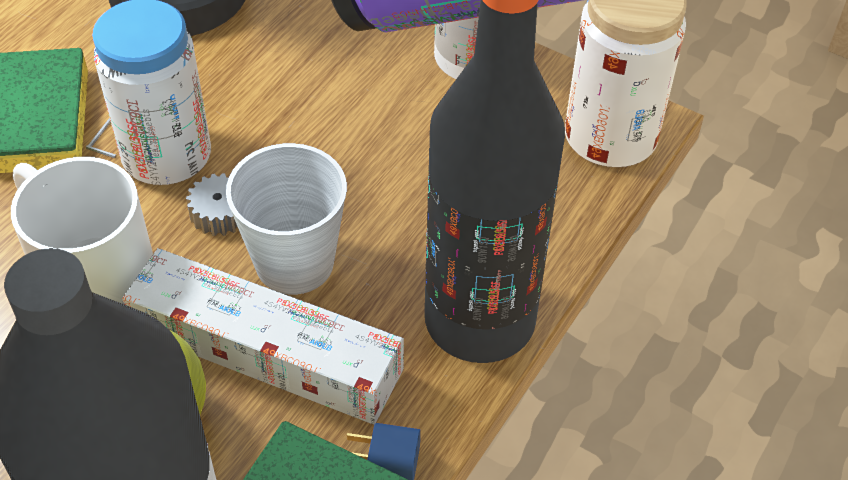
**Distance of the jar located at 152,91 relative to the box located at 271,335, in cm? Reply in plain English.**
Measured in 3D, the distance from the box located at 271,335 to the jar located at 152,91 is 18.6 centimeters.

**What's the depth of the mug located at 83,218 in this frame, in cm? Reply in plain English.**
The picture puts the mug located at 83,218 at a depth of 85.4 centimeters.

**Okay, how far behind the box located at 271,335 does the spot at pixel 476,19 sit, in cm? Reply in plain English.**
The extra depth of the spot at pixel 476,19 over the box located at 271,335 is 14.3 centimeters.

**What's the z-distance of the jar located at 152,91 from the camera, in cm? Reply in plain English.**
The jar located at 152,91 appears at a camera distance of 82.8 centimeters.

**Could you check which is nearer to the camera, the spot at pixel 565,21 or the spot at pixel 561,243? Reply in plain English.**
The spot at pixel 565,21 and the spot at pixel 561,243 differ in depth, and the closer of them is the spot at pixel 561,243.

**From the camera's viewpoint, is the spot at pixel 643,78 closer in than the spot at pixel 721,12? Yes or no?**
Yes

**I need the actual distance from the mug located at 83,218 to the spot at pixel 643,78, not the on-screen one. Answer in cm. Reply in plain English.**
As the crow flies, the mug located at 83,218 to the spot at pixel 643,78 is 39.7 centimeters.

